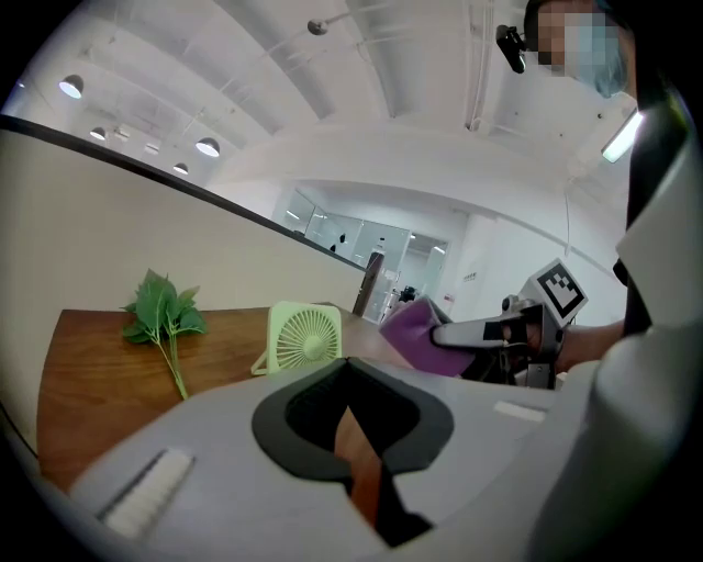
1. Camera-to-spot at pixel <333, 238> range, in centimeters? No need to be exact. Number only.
432
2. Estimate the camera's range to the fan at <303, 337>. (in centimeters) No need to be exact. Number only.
22
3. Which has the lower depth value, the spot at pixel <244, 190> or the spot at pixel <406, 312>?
spot at pixel <406, 312>
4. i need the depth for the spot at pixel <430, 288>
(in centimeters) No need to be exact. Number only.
363
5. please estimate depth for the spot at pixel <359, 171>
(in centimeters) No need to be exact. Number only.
218
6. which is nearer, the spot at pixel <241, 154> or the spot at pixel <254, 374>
spot at pixel <254, 374>
